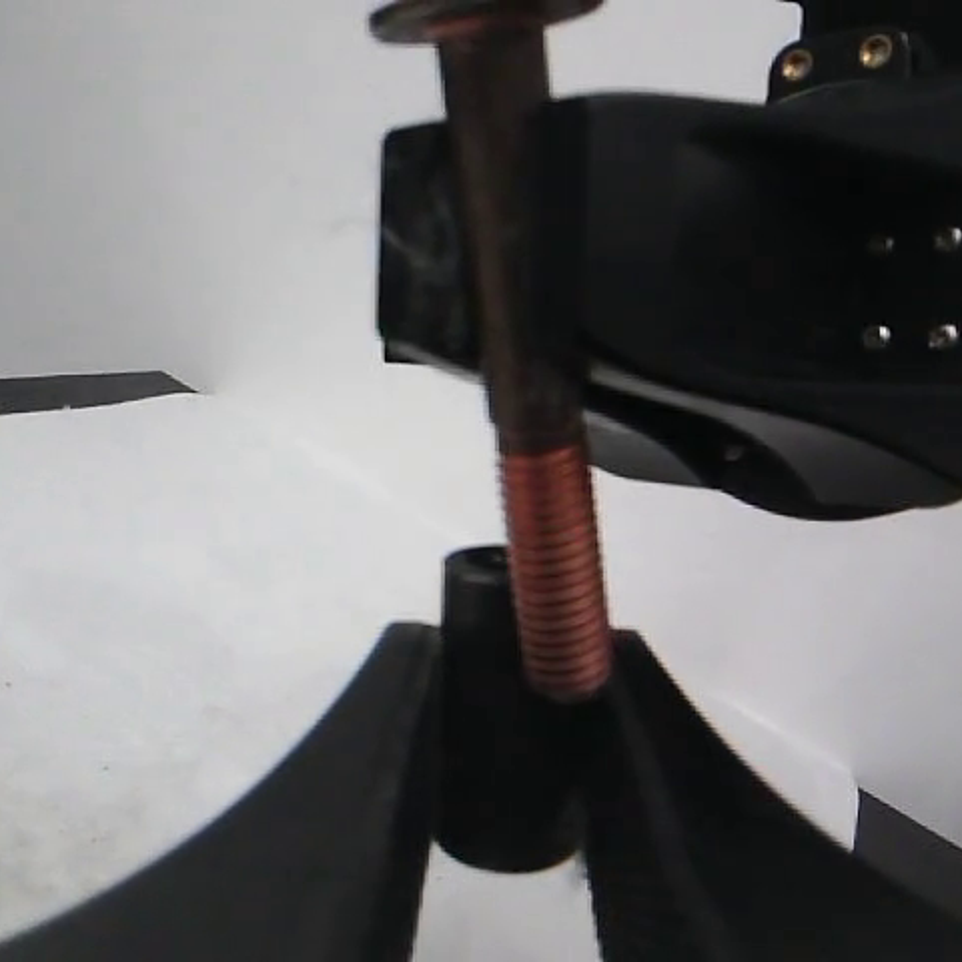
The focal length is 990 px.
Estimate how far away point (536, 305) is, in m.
0.088
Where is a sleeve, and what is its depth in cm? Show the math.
Pixel: (500, 744)
Endpoints: (509, 873), (514, 614)
Size in pixels = √((514 - 509)² + (873 - 614)²) = 259 px
Physical size ≈ 2.7 cm
Depth = focal length × physical size / size in pixels = 990 × 2.7 / 259 = 10.3 cm
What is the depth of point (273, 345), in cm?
83.8
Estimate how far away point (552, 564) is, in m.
0.097
